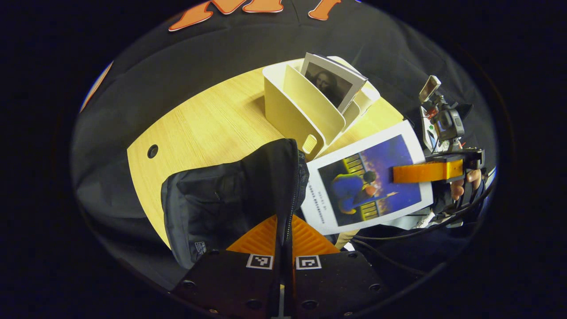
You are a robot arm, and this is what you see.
How far does the camera sit from the cream bookshelf at (301, 115), in cm? A rough figure will do. Tell me briefly. -> The cream bookshelf at (301, 115) sits about 25 cm away.
From this vantage point, how far off is the black schoolbag at (212, 200), in cm? A rough figure will do. Tell me briefly. -> Maybe 26 cm.
Going by depth from the camera, is the point at (299, 66) the nearer one relative to the point at (186, 99)? -> Yes.
